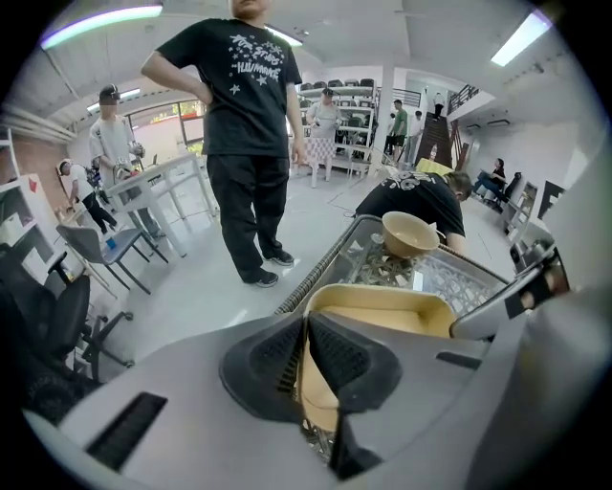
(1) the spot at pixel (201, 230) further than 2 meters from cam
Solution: No.
